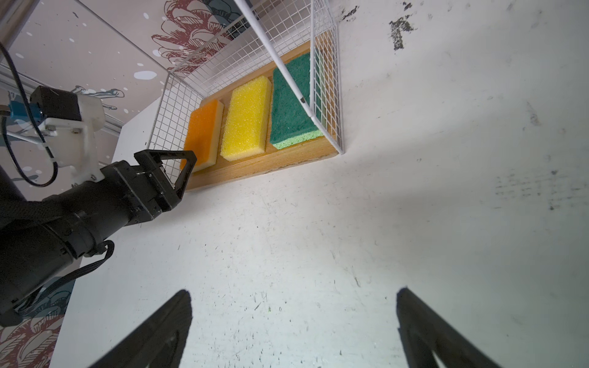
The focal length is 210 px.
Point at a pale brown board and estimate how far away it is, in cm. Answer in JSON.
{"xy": [313, 150], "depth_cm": 24.7}
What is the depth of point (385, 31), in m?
0.261
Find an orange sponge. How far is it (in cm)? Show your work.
Location: (201, 142)
Edges: (197, 170), (207, 103)
Size in the image = √((207 - 197)² + (170 - 103)²) = 68 px
Real size ≈ 11.9 cm
Depth = focal length · real size / size in the image = 210 · 11.9 / 68 = 36.8 cm
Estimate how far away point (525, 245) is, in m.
0.145
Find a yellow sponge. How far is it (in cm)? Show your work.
Location: (246, 123)
Edges: (242, 158), (251, 80)
Size in the image = √((251 - 242)² + (158 - 80)²) = 79 px
Real size ≈ 12.0 cm
Depth = focal length · real size / size in the image = 210 · 12.0 / 79 = 31.9 cm
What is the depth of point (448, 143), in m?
0.189
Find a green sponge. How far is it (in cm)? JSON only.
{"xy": [295, 129], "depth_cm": 24.2}
